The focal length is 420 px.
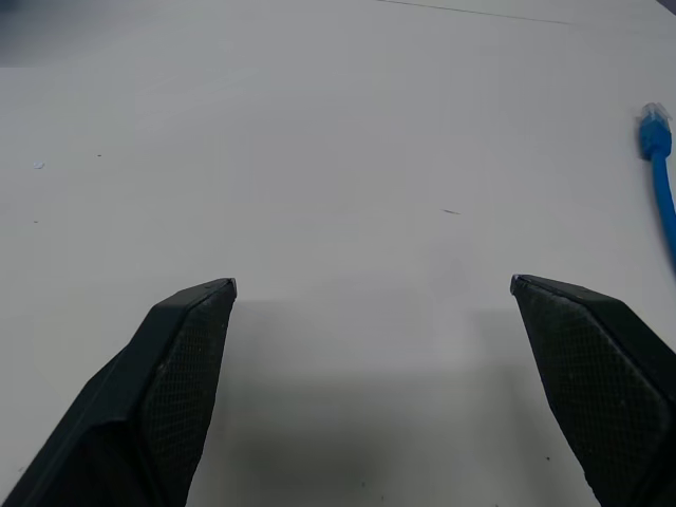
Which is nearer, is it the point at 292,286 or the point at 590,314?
the point at 590,314

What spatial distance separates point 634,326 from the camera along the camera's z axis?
0.224 ft

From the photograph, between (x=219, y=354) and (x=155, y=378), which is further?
(x=219, y=354)

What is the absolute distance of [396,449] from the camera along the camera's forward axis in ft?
0.337

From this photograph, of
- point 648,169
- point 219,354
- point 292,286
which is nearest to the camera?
point 219,354

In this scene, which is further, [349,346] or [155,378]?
[349,346]

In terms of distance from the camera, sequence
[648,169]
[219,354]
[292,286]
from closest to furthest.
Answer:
[219,354] < [292,286] < [648,169]

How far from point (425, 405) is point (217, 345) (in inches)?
2.21

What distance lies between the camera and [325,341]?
123mm

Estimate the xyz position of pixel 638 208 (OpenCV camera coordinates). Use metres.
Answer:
(0.124, -0.018, 0.167)

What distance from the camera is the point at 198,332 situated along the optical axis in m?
0.077

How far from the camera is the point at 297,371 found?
0.108 meters

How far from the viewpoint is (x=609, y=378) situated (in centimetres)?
6.6

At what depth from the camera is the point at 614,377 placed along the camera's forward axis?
6.5 cm

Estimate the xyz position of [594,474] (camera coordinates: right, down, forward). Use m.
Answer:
(0.044, 0.037, 0.069)

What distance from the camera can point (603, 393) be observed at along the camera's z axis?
0.221 ft

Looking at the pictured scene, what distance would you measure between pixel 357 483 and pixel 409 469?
1.3 centimetres

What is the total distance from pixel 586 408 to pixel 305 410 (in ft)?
0.200

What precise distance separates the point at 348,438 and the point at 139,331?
0.059 meters

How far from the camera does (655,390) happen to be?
0.059 meters

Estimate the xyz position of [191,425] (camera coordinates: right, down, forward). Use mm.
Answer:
(-24, 30, 72)
